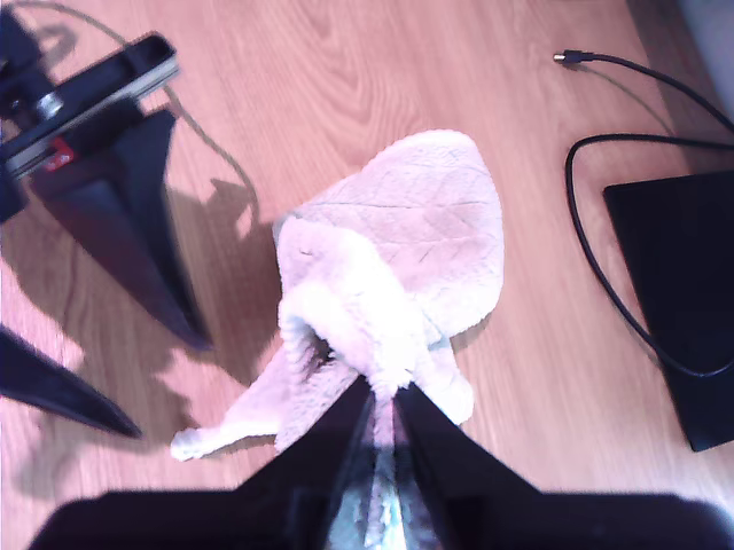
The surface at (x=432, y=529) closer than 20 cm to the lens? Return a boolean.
True

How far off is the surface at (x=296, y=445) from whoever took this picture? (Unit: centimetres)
9.2 cm.

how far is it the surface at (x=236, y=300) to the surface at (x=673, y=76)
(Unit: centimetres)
38.6 cm.

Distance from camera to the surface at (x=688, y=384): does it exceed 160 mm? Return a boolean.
True

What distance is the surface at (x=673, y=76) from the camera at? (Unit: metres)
0.417 m.

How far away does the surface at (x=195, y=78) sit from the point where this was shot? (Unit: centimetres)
29.9 cm.

